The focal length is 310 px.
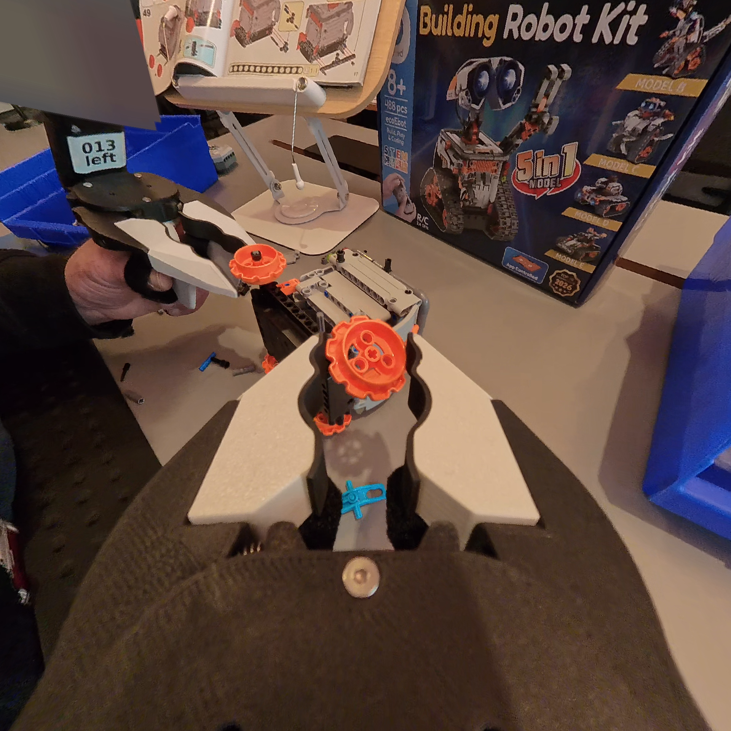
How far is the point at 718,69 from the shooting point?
0.602 feet

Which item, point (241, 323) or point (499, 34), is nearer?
point (499, 34)

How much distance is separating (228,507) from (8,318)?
0.368 meters

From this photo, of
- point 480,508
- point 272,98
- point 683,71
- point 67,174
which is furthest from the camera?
point 272,98

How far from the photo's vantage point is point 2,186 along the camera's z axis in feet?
1.576

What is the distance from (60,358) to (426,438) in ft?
1.446

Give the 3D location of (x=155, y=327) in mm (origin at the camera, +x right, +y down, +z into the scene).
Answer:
(-262, -47, 383)

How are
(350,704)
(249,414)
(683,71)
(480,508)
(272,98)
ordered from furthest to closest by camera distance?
(272,98), (683,71), (249,414), (480,508), (350,704)

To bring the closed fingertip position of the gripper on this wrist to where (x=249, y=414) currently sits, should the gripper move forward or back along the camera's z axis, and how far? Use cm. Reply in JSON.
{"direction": "back", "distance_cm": 6.6}

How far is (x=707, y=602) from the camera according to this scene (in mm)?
186

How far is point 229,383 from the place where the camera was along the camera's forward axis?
321 millimetres

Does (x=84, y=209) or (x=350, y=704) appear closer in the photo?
(x=350, y=704)

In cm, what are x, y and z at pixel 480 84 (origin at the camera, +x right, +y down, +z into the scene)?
(10.7, -26.1, 28.5)

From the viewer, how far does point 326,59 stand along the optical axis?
310 millimetres

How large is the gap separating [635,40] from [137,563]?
362mm

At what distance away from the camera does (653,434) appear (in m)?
0.245

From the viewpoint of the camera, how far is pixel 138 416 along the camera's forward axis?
30.8 cm

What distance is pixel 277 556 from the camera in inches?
2.04

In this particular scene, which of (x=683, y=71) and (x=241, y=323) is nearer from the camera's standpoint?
(x=683, y=71)

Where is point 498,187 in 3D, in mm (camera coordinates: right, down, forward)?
(140, -188, 324)

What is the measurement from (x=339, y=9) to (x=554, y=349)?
39.6 centimetres

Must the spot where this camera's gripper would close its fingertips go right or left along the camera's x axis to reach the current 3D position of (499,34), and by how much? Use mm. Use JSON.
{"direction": "right", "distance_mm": 111}

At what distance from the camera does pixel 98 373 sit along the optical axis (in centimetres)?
33.1

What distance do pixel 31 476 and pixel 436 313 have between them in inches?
15.90

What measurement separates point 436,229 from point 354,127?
49.8cm

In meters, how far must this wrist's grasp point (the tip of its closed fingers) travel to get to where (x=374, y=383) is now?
0.031

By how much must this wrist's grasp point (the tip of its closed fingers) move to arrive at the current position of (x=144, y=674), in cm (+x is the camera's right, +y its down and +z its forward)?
(-2.9, 5.5, -11.3)
